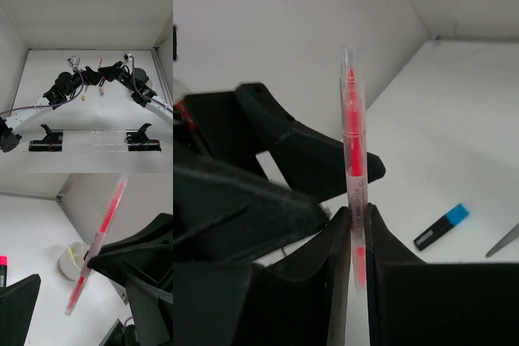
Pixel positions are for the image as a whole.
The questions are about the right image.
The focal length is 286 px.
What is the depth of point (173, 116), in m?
0.170
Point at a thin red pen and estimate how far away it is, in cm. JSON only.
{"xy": [352, 129], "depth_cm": 11.8}
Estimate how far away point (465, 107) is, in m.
0.603
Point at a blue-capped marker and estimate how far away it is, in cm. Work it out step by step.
Position in the image: (442, 226)
Edges: (416, 246), (465, 208)
Size in the image = √((465 − 416)² + (246 − 208)²) = 62 px
Actual size ≈ 10.3 cm
Depth = focal length × actual size ÷ size in the image = 286 × 10.3 ÷ 62 = 47.5 cm
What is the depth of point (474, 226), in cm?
45.4
